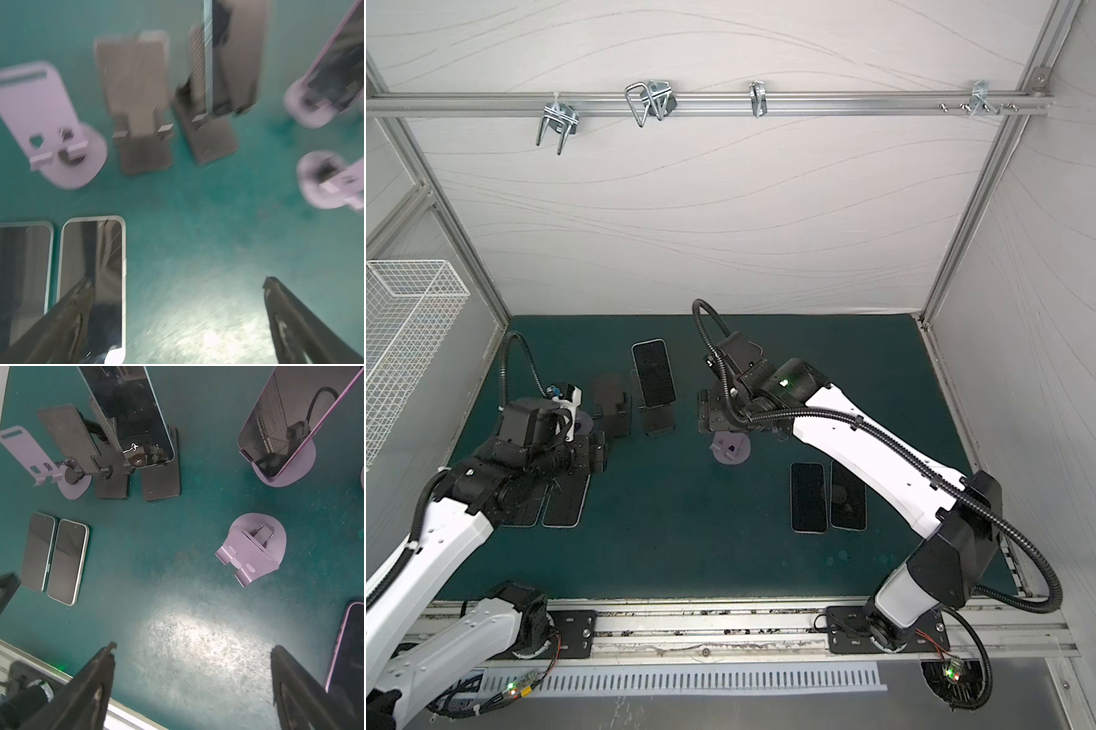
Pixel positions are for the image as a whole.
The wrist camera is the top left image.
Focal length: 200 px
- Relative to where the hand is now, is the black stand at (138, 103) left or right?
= left
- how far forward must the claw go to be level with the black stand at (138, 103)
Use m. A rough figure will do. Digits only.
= 0.16
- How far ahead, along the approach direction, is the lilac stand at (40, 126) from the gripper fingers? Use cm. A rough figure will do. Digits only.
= 14
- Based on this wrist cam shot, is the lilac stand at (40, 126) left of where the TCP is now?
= yes
